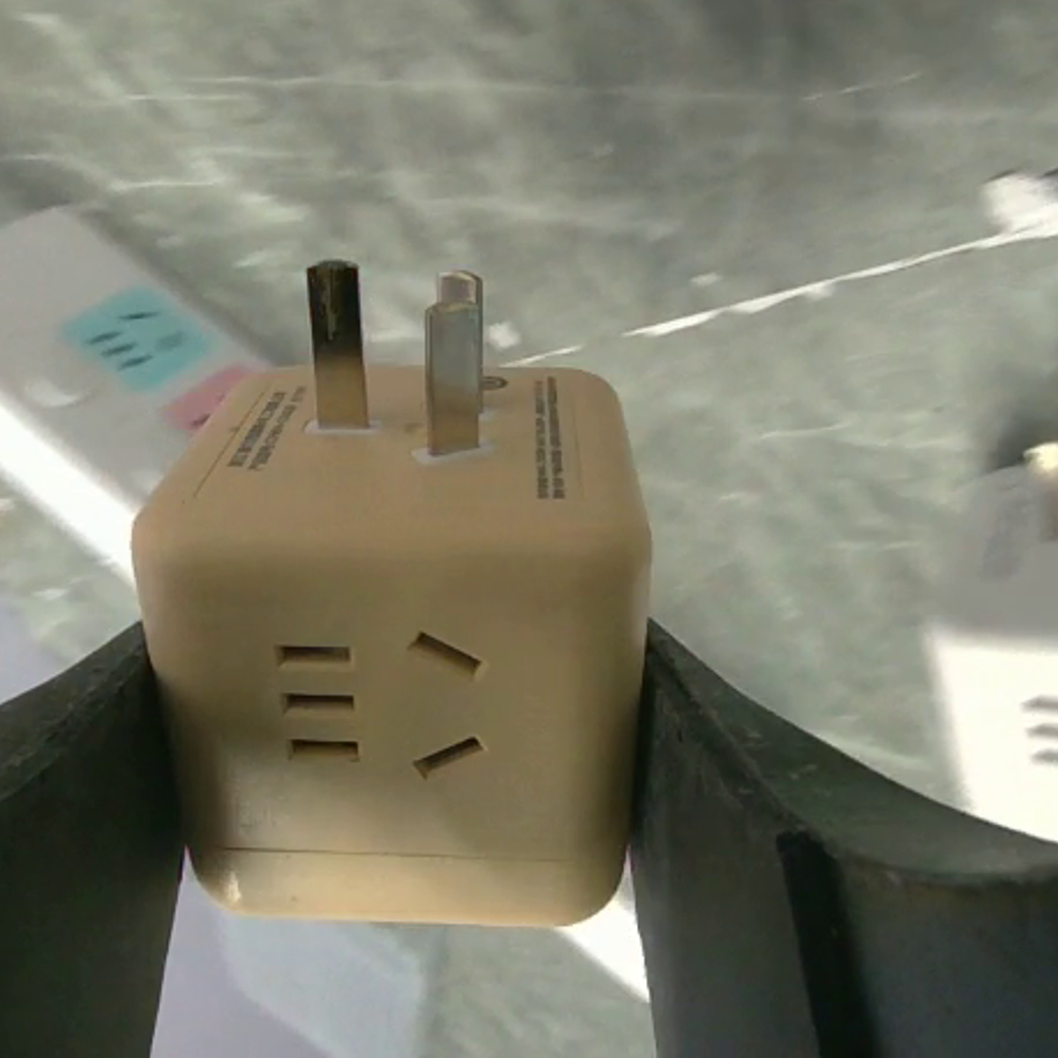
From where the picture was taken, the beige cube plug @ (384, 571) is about 10.4 cm away.
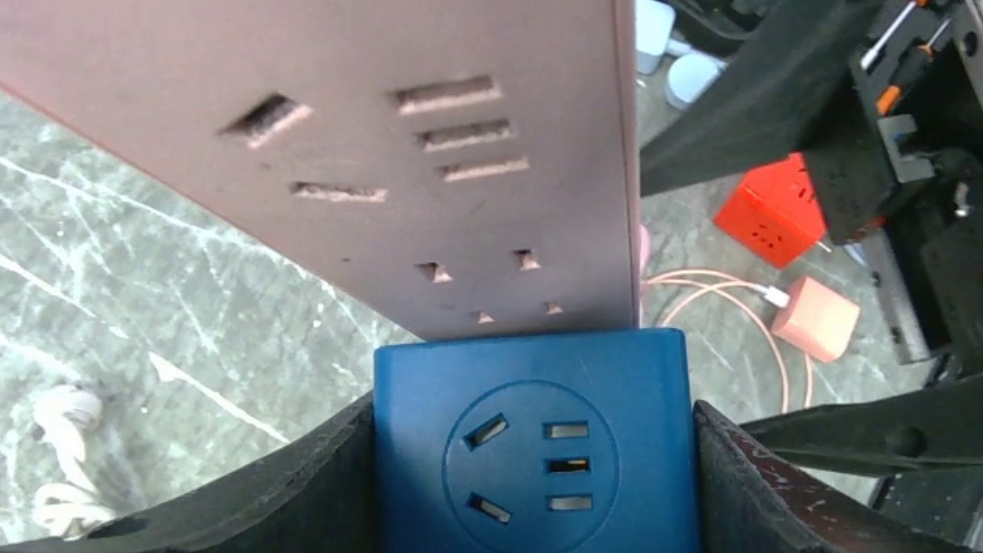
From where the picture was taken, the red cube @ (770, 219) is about 42.5 cm away.
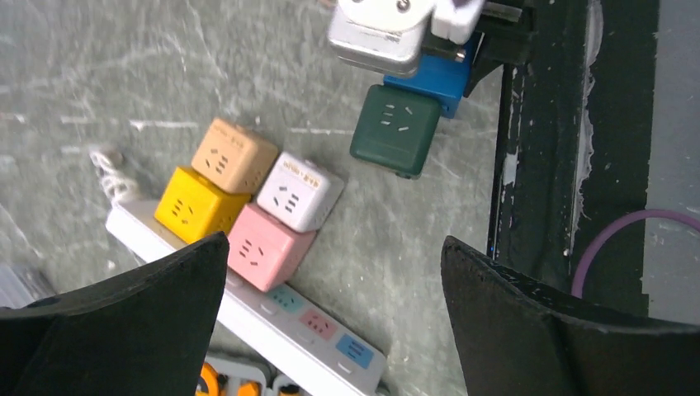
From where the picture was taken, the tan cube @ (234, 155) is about 34.0 cm away.
